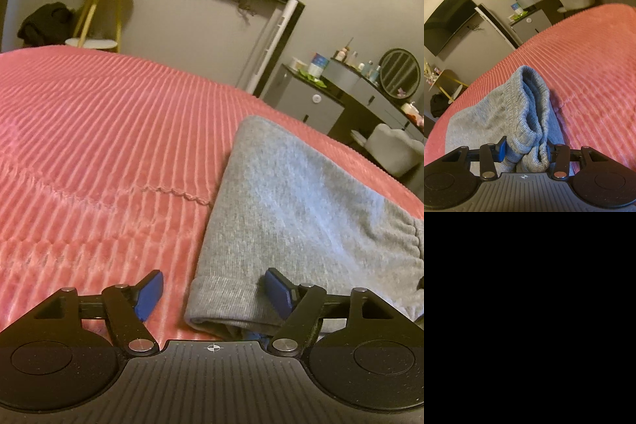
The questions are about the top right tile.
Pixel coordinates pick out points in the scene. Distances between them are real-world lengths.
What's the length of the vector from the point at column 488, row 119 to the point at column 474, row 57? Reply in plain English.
Taking depth into account, the point at column 488, row 119 and the point at column 474, row 57 are 1.86 m apart.
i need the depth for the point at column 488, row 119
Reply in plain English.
In this image, the depth of the point at column 488, row 119 is roughly 0.20 m.
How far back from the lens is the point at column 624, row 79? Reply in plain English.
Seen from the camera, the point at column 624, row 79 lies at a depth of 0.17 m.
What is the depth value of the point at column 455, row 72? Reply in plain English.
The range from the camera to the point at column 455, row 72 is 1.72 m.
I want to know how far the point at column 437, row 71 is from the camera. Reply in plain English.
The point at column 437, row 71 is at a depth of 1.33 m.
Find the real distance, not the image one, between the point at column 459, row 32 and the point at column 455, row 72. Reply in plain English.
Taking depth into account, the point at column 459, row 32 and the point at column 455, row 72 are 0.70 m apart.
